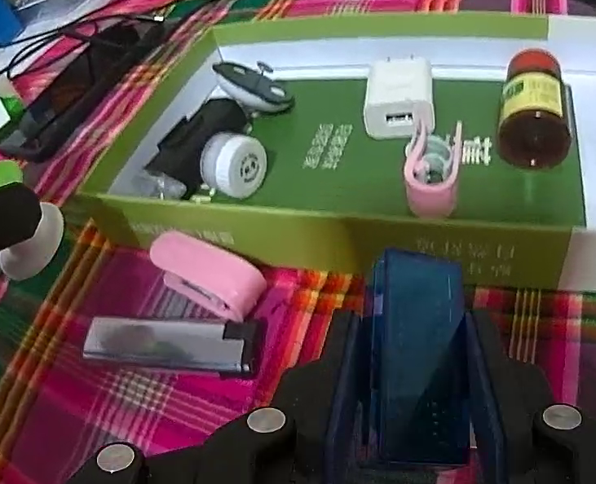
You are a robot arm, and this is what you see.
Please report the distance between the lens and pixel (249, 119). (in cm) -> 26.6 cm.
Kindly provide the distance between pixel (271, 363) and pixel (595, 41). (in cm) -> 22.2 cm.
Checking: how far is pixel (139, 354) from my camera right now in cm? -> 18.2 cm.
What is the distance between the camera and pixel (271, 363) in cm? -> 17.7 cm.
